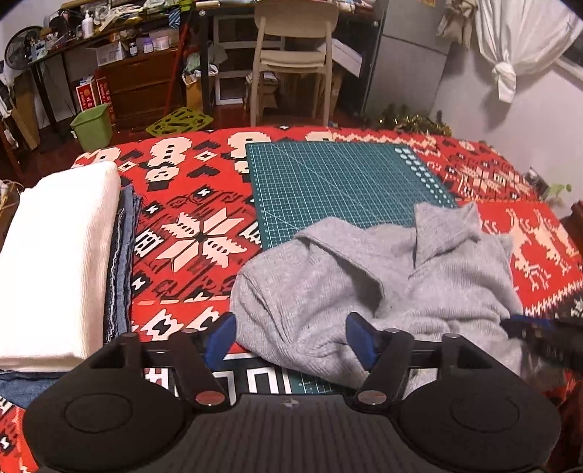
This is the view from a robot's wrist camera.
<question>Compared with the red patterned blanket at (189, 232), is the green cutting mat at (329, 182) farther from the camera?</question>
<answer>yep</answer>
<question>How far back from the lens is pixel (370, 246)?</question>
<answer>About 22.9 cm from the camera.</answer>
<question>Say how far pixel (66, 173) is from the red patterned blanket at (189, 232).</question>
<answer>It's about 16.7 cm.</answer>
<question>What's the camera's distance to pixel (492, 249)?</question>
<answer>I'd say 25.0 cm.</answer>
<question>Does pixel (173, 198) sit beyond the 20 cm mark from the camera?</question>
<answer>yep</answer>
